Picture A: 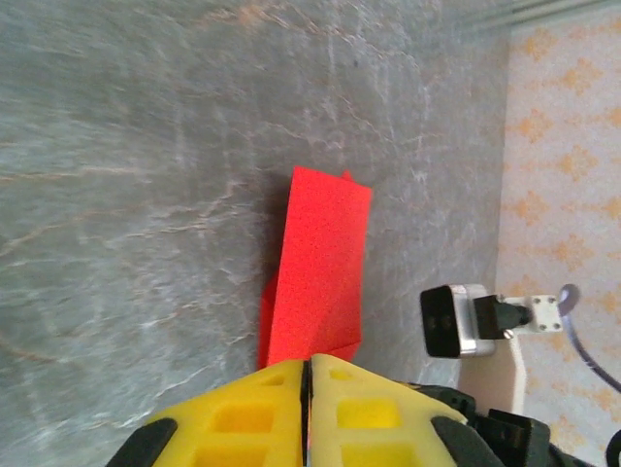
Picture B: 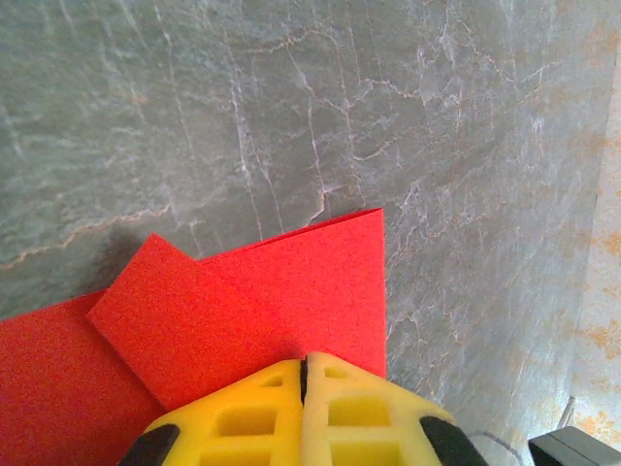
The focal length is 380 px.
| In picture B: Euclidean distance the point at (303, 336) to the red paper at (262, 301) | 17 millimeters |
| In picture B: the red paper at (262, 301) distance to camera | 82 millimeters |
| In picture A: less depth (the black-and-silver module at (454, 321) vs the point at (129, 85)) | the point at (129, 85) |
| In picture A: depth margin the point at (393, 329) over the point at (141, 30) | 169 millimeters |
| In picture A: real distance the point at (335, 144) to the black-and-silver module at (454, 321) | 118 millimeters |
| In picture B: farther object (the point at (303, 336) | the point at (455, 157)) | the point at (455, 157) |
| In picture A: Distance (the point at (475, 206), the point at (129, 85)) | 447 millimeters |
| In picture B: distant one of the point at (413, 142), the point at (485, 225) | the point at (485, 225) |
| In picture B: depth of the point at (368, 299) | 110 millimeters |
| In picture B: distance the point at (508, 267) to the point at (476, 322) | 54 millimeters |
